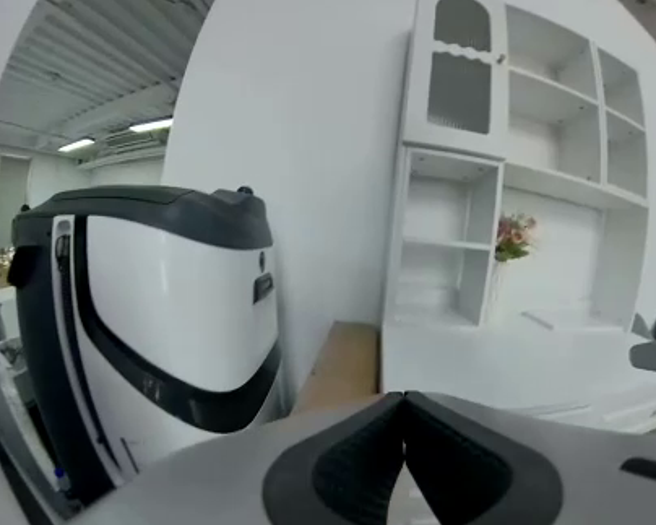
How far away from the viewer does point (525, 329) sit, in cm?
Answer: 59.9
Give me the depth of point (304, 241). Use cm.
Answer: 94.6
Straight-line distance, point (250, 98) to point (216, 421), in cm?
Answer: 110.5
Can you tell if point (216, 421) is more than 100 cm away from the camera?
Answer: No
